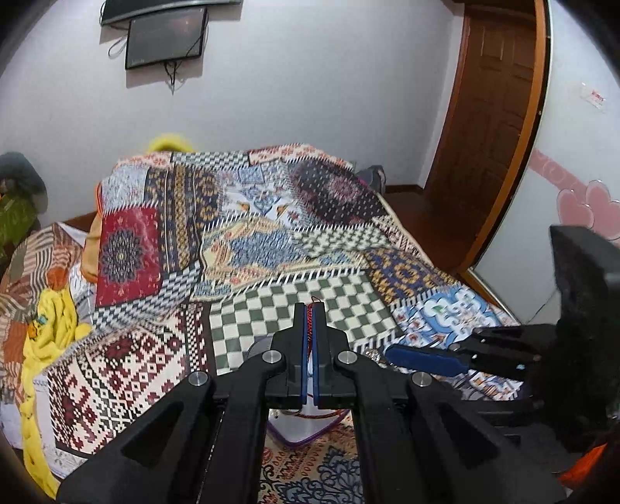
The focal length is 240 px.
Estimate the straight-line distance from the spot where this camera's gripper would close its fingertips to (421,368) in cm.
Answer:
8.6

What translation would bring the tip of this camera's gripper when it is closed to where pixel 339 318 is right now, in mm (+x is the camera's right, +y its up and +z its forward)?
(32, -43, 130)

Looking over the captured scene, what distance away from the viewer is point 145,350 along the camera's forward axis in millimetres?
180

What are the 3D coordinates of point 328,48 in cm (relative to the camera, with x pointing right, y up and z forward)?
(10.0, 116.4, 100.8)

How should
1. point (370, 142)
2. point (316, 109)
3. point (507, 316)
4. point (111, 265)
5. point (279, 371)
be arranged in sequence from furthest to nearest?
point (370, 142) > point (316, 109) > point (111, 265) > point (507, 316) > point (279, 371)

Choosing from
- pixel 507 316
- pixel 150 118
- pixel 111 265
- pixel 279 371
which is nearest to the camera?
pixel 279 371

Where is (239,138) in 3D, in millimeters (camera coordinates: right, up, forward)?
(-402, 628, 1202)

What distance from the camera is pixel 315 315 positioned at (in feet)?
0.354

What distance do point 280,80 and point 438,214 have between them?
1.640 metres

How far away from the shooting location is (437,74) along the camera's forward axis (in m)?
1.335

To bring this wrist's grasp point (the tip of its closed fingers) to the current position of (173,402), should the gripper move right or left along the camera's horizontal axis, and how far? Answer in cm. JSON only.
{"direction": "left", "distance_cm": 4.1}

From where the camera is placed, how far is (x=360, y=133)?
1.501 metres

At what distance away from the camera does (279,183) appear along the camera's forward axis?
0.636 m

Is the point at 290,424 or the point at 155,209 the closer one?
the point at 290,424

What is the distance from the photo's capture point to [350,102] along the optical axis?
131.3 centimetres

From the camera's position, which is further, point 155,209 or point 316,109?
point 316,109

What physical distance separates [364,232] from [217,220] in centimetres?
34.4

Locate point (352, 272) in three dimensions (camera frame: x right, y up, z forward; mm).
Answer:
(56, -30, 315)

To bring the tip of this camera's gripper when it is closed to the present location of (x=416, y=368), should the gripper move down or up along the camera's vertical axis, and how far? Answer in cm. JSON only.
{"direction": "down", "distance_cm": 4.5}

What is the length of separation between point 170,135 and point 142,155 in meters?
0.653

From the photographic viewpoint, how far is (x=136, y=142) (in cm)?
91.6

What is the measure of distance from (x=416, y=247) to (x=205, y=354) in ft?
1.856

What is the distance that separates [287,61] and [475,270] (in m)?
1.553

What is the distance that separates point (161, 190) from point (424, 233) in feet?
5.518

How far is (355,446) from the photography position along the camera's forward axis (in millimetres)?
145

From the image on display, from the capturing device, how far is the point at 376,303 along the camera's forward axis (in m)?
0.286
